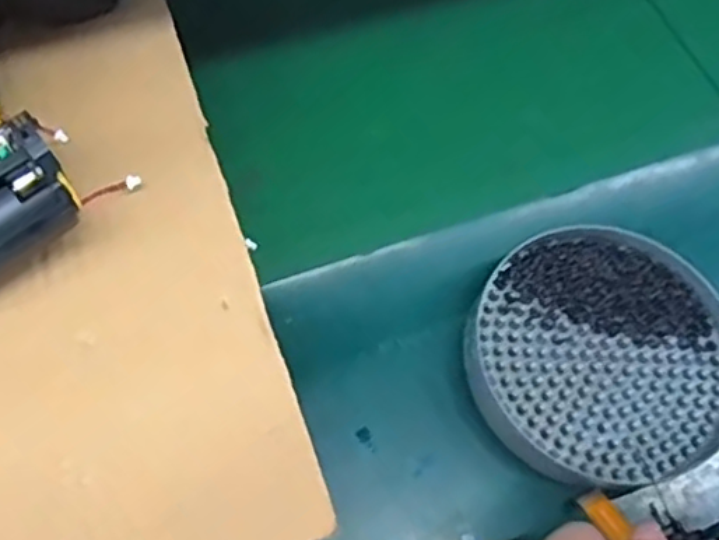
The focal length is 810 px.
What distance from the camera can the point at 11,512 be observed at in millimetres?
252

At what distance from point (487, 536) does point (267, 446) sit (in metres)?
0.113

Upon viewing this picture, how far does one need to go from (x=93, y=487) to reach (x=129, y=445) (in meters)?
0.018

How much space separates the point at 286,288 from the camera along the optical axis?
1.170 ft

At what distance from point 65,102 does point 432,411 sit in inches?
8.03

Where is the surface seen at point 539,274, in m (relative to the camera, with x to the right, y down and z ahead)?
(0.079, 0.003, 0.376)

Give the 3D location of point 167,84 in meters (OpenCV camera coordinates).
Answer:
(-0.083, -0.079, 0.347)

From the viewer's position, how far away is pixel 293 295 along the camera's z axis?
356mm

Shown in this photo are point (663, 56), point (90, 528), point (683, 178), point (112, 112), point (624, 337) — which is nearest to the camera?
point (90, 528)

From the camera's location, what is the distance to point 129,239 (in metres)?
0.311

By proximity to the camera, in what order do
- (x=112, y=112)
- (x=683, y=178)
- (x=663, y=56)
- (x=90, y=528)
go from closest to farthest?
(x=90, y=528)
(x=112, y=112)
(x=683, y=178)
(x=663, y=56)

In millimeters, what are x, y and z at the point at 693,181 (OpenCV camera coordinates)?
(158, -41, 420)

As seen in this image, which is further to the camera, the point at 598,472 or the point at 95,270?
the point at 598,472

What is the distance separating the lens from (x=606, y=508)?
333mm

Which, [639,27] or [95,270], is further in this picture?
[639,27]

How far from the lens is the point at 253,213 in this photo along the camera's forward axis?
0.393 meters

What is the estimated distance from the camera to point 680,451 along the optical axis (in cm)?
35.5

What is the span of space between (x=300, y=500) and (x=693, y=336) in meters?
0.203

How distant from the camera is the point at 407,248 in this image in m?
0.376

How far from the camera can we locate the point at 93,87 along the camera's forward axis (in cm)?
33.7

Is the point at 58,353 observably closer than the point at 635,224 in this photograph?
Yes

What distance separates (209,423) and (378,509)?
0.092 metres
